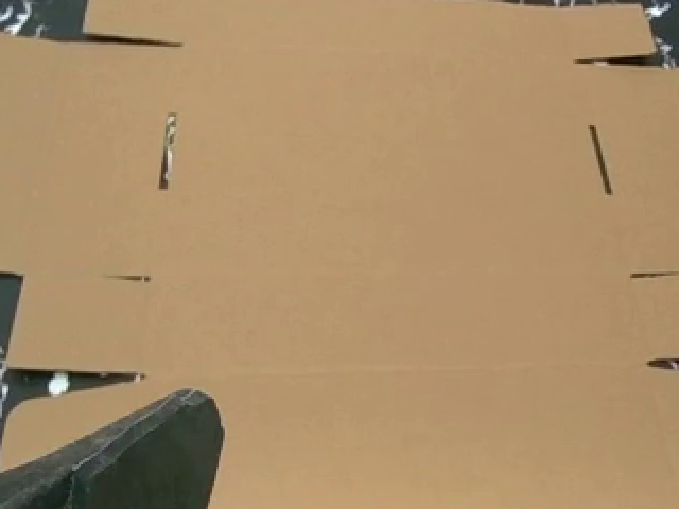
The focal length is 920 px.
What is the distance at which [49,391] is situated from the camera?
0.454 metres

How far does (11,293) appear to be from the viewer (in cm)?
48.9

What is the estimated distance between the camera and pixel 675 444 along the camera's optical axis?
0.433 meters

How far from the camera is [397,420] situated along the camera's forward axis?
442 millimetres

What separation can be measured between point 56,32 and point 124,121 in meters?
0.093

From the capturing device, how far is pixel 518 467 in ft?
1.398

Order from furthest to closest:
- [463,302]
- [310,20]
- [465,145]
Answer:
1. [310,20]
2. [465,145]
3. [463,302]

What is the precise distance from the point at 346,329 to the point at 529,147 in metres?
0.176

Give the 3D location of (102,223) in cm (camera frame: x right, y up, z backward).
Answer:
(-12.1, 1.5, -51.8)

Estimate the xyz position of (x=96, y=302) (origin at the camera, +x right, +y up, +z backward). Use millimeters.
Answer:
(-117, -24, -485)

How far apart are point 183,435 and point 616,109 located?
504 mm

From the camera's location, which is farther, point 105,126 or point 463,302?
point 105,126

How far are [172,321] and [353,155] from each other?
149mm

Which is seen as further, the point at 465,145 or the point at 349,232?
the point at 465,145

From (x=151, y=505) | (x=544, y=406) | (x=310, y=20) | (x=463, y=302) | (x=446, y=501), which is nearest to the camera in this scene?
(x=151, y=505)

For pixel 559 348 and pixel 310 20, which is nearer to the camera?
pixel 559 348

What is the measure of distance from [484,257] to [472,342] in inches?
2.27

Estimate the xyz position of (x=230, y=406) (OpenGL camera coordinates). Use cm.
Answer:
(-5.0, -7.2, -44.8)

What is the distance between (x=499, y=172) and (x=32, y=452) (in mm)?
290

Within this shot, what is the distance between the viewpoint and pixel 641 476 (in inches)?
16.61

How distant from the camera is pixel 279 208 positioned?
1.727ft

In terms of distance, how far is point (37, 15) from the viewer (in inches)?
24.59

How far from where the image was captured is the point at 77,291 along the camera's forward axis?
0.488 meters
